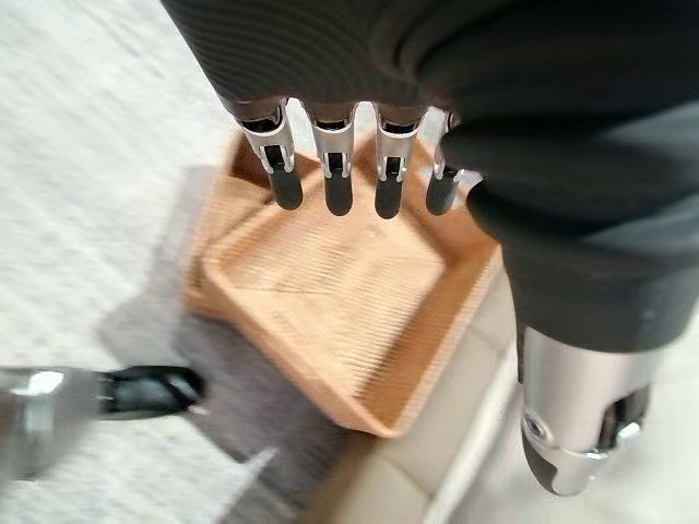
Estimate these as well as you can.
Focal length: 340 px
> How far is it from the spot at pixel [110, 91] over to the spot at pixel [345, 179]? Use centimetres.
Roughly 60.0 centimetres.
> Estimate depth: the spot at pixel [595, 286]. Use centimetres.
Approximately 4.9 centimetres.
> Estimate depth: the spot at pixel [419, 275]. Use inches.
About 22.3 inches from the camera.
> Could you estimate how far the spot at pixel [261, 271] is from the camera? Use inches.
Approximately 18.1 inches.
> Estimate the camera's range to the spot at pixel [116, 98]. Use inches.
21.7 inches.
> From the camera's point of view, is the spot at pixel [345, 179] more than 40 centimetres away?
No
